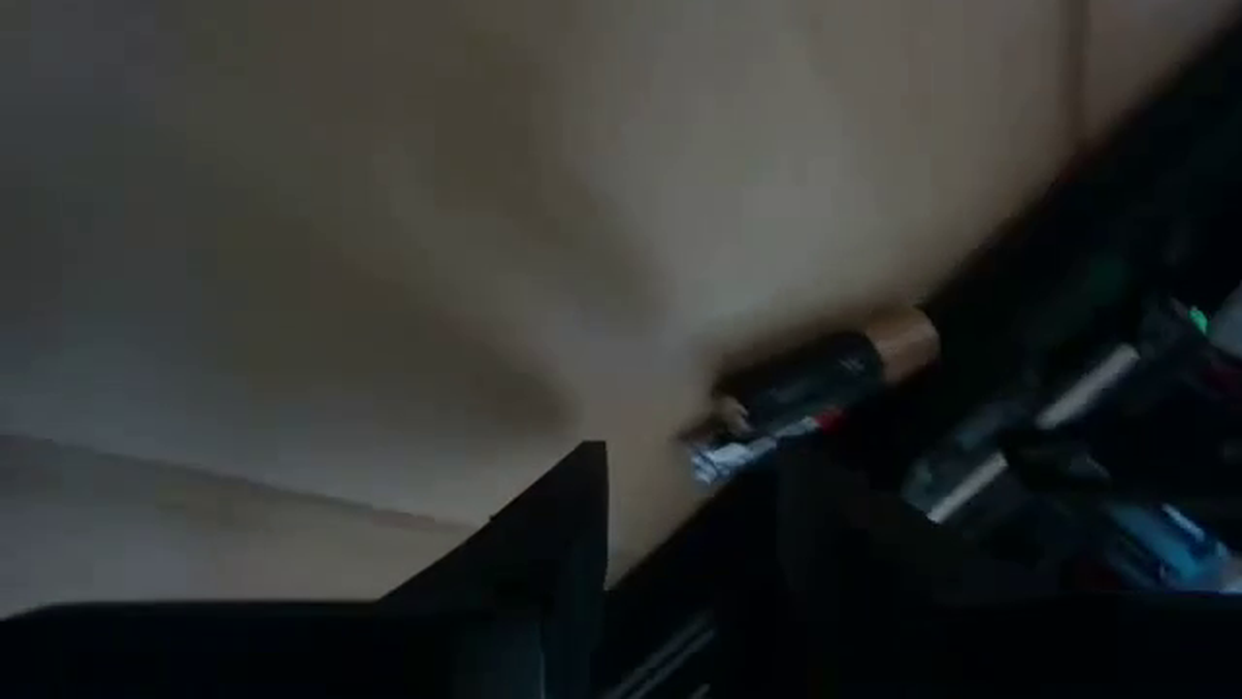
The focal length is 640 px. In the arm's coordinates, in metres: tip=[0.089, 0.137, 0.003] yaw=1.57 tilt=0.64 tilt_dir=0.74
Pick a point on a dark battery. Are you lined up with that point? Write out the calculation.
Dark battery: pixel (825, 373)
Where the gripper would land if it went straight down: (652, 408)
Offset right in the image: about 0.034 m
Offset up in the image: about -0.002 m
Image right, in the arm's axes = (cos(yaw), sin(yaw)) = (cos(1.57), sin(1.57)) = (0.001, 1.000)
Image up, in the arm's axes = (-sin(yaw), cos(yaw)) = (-1.000, 0.001)
Move = offset right * image right + offset up * image up = 0.034 * (0.001, 1.000) + (-0.002) * (-1.000, 0.001) = (0.002, 0.034) m
Target = tip + move = (0.089, 0.137) + (0.002, 0.034) = (0.091, 0.171) m
Length of the move = sqrt(0.002^2 + 0.034^2) = 0.034 m
Lined up (within 0.02 m)? 0.034 >= 0.02, so no
